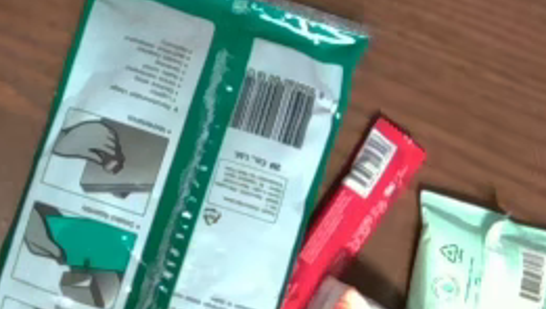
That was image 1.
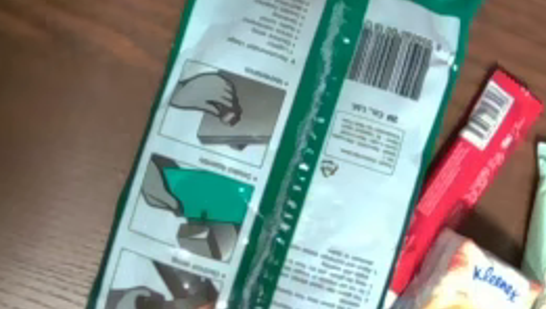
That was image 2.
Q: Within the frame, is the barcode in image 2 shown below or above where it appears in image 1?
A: Above
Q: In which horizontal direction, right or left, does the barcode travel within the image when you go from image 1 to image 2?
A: Right
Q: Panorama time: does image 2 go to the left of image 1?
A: Yes
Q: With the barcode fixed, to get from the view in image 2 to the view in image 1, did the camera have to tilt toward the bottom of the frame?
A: No
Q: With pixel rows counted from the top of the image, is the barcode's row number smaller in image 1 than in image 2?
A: No
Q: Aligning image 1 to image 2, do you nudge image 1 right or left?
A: Right
